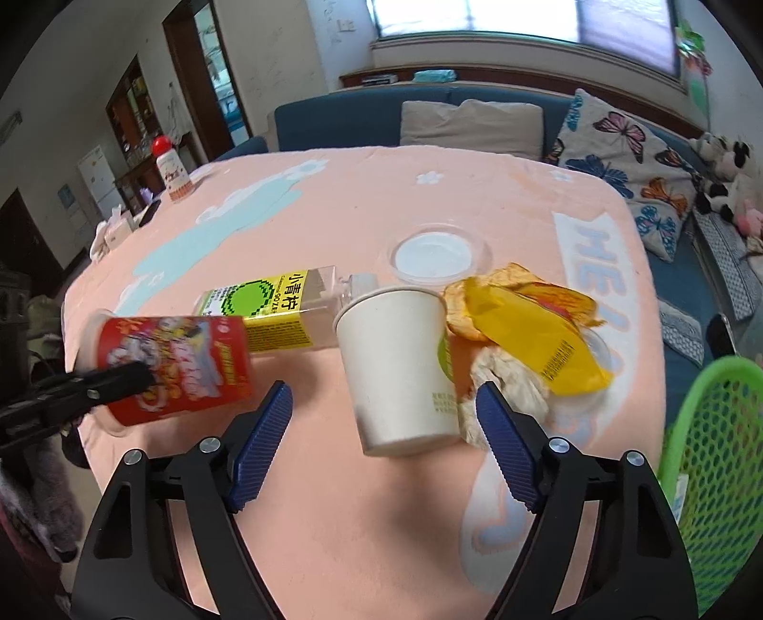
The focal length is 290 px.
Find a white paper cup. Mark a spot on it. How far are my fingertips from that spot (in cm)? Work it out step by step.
Where the fingertips would meet: at (386, 387), depth: about 12.9 cm
White paper cup: at (390, 332), depth: about 15.6 cm
Forward = object depth - fingertip depth = 15.6 - 12.9 = 2.7 cm
Right of the fingertips: about 0.2 cm
Down from the fingertips: about -2.3 cm
Distance = sqrt(forward^2 + right^2 + down^2) = sqrt(2.7^2 + 0.2^2 + (-2.3)^2) = 3.6 cm
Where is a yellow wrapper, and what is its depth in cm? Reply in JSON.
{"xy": [541, 338], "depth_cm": 13.6}
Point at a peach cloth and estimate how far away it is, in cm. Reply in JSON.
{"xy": [348, 534], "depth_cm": 13.4}
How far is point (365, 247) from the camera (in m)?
0.310
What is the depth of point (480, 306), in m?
0.149
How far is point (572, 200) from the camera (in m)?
0.324
